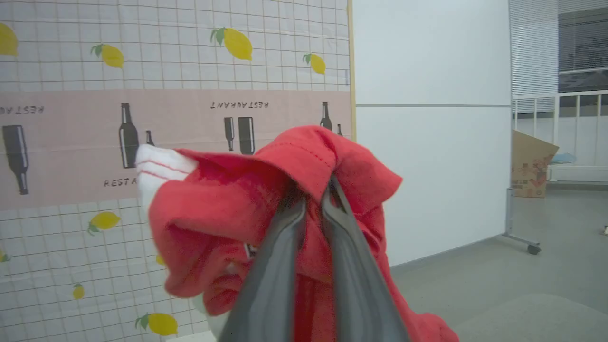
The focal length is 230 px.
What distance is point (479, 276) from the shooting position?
1.132 meters

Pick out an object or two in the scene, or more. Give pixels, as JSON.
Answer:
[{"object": "garment", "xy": [223, 213]}]

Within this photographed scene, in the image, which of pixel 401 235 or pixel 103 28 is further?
pixel 401 235

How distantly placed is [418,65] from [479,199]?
2.648ft

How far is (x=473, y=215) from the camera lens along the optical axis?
4.129 ft

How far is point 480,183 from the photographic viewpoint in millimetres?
1252

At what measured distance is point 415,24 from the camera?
1074mm

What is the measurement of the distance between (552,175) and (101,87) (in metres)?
3.237

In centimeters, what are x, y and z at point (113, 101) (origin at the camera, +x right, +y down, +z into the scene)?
(-52.4, -17.2, 64.0)

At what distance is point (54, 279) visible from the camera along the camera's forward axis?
639 millimetres

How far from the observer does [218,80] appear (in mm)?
714

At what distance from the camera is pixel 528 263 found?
1145mm

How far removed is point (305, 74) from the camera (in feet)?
2.584

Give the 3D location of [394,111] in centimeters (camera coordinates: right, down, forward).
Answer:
(43.0, -23.6, 107.5)

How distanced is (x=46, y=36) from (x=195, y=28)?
38.3cm

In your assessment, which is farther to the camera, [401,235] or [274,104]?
[401,235]

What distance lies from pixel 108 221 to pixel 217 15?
2.266ft

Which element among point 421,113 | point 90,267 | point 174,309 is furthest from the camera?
point 421,113
